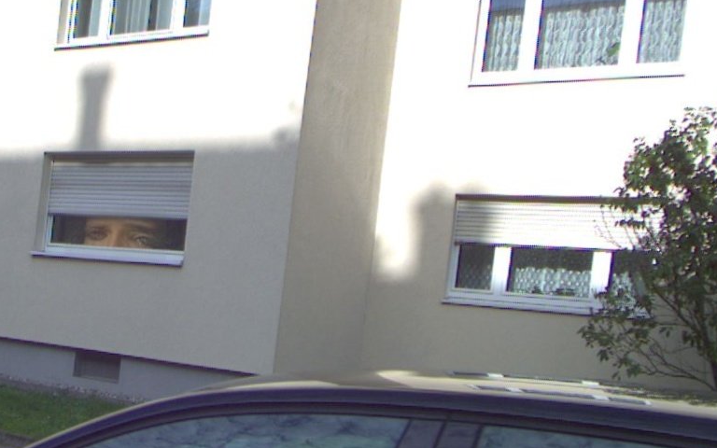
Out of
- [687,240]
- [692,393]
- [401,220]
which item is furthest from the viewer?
[401,220]

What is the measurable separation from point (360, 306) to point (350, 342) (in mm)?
528

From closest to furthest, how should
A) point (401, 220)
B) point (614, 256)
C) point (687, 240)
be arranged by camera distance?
point (687, 240) → point (614, 256) → point (401, 220)

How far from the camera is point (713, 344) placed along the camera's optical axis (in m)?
10.1

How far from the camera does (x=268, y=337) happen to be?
10.7 metres

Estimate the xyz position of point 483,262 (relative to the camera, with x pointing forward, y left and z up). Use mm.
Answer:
(13117, -1613, -532)

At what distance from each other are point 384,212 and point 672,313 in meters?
3.76

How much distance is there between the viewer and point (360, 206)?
12.5 meters

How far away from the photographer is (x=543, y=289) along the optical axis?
41.4 feet

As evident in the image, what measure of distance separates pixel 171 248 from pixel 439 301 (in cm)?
362

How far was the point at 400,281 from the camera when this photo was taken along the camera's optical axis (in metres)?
12.9

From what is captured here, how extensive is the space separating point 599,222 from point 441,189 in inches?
78.2

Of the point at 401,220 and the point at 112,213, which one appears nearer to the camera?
the point at 112,213

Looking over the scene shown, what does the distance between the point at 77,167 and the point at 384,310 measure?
15.1 feet

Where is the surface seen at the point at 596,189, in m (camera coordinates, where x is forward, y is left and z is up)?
(12.14, -2.78, 0.34)

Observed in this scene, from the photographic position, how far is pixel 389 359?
1277 cm

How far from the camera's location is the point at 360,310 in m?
12.7

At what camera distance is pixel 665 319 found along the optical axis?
38.0 ft

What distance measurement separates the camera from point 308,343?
445 inches

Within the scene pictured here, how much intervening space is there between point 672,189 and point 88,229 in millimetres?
7018

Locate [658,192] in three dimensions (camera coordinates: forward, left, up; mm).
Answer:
(10498, -3002, 259)

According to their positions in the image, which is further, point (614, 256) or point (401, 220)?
point (401, 220)
